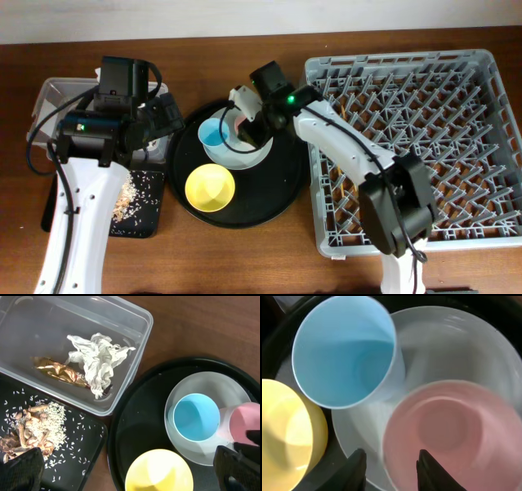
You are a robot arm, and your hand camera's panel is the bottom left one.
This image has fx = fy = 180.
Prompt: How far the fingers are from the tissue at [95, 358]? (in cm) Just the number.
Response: 26.1

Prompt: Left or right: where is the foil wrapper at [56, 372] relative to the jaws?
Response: left

